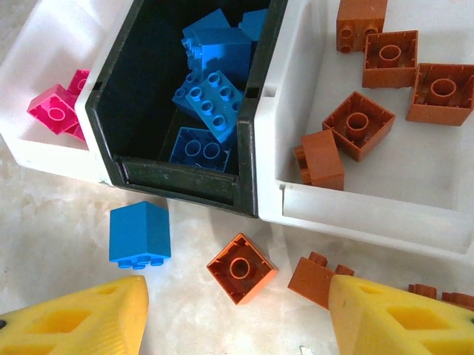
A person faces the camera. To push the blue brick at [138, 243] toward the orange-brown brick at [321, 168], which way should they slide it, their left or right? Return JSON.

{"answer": "left"}

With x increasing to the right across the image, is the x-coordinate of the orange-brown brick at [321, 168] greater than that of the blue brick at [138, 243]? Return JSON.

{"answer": "yes"}

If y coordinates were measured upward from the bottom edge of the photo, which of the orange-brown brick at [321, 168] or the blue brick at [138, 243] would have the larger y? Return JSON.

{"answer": "the orange-brown brick"}

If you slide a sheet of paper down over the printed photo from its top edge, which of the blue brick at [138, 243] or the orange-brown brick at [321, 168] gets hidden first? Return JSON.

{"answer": "the orange-brown brick"}

